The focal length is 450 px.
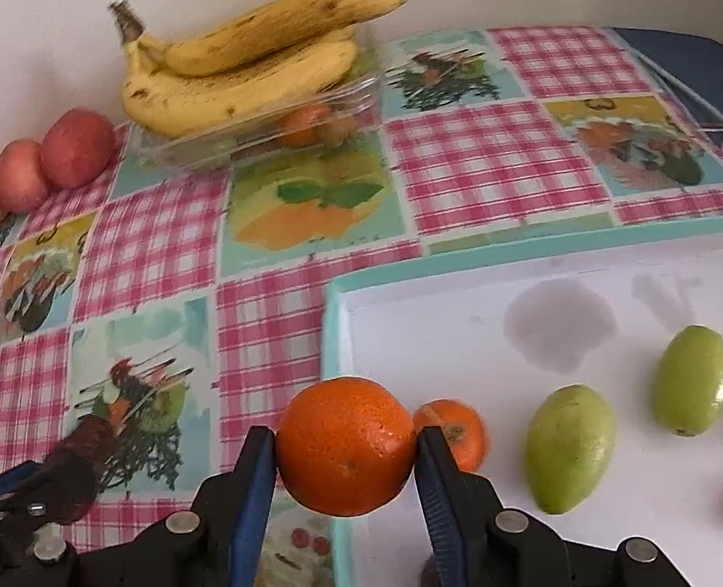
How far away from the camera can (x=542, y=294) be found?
21.5 centimetres

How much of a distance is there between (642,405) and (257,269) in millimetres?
220

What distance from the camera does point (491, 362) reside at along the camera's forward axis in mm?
204

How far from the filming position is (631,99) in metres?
0.292

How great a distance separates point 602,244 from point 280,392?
0.599ft

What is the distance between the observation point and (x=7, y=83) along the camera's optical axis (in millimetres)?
326

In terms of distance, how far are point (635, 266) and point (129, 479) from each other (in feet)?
1.000

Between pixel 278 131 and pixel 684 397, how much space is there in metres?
0.268

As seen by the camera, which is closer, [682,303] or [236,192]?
[682,303]

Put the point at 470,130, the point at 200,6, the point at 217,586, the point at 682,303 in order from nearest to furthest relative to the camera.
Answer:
the point at 217,586 < the point at 682,303 < the point at 470,130 < the point at 200,6

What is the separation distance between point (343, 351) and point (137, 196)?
0.775 feet

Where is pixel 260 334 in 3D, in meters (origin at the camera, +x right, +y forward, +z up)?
(-0.055, 0.238, -0.022)

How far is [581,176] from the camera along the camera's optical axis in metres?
0.247

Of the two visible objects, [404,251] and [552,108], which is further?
[552,108]

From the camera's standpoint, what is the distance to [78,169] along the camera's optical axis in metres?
0.336

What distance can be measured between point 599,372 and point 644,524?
0.252 feet

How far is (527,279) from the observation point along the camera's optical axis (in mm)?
220

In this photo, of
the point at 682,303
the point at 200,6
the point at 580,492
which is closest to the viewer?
the point at 580,492

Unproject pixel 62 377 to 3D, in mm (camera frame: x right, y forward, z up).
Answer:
(-203, 251, -54)

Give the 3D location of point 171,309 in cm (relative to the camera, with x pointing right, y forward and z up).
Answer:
(-11.6, 25.6, -0.9)

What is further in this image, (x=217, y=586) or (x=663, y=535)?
(x=663, y=535)

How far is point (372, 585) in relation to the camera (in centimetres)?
16.2

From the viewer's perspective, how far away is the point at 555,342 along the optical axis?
0.664 ft
